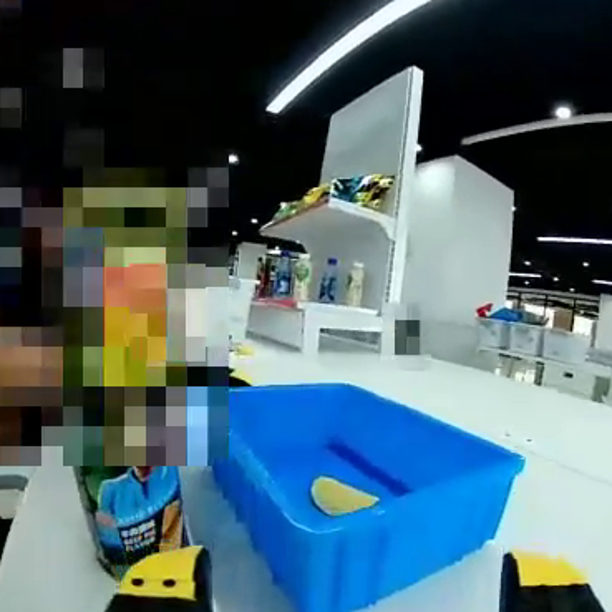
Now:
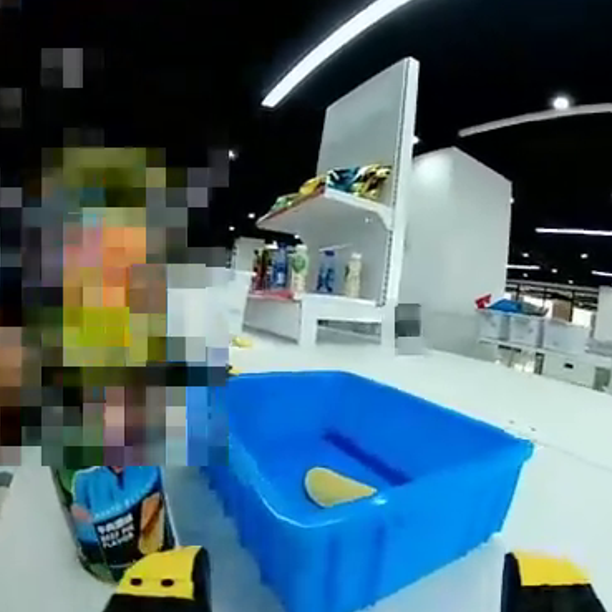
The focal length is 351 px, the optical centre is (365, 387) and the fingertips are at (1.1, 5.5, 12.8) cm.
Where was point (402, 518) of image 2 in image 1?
[402, 525]
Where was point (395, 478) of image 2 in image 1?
[397, 488]
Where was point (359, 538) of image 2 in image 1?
[363, 543]
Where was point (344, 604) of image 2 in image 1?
[349, 603]
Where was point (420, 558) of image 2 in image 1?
[419, 562]
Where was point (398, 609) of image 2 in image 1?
[399, 607]
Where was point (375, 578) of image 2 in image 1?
[377, 579]
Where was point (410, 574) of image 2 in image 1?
[410, 576]
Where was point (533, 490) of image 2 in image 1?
[526, 500]
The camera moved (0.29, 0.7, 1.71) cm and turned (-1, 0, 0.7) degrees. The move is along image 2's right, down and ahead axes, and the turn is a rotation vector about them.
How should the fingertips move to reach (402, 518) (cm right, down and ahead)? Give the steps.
Same point in image 1: (402, 525)
Lens distortion: small
Corrected for the turn = (402, 525) rotated by (1, 0, -0.7) degrees = (403, 518)
Shift in x = 403 − 402 = 1 px, too small to triangulate
Depth ≈ 13.9 cm
Right of the camera ≈ 1.5 cm
Down from the camera ≈ 5.5 cm
From the fingertips = (right, down, depth) − fingertips = (1.5, 5.5, 13.9) − (1.1, 5.5, 12.8) = (0.4, 0.0, 1.1) cm
If I closed now, would that point be between the fingertips? maybe
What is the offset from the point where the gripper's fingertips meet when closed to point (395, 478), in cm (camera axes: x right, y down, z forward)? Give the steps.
Same point in image 1: (397, 488)
Lens distortion: small
Corrected for the turn = (397, 488) rotated by (1, 0, -0.7) degrees = (398, 481)
Shift in x = 398 − 395 = 3 px, too small to triangulate
Depth ≈ 29.0 cm
Right of the camera ≈ 2.6 cm
Down from the camera ≈ 7.7 cm
From the fingertips = (right, down, depth) − fingertips = (2.6, 7.7, 29.0) − (1.1, 5.5, 12.8) = (1.5, 2.2, 16.2) cm
If I closed now, would that point be between the fingertips? no
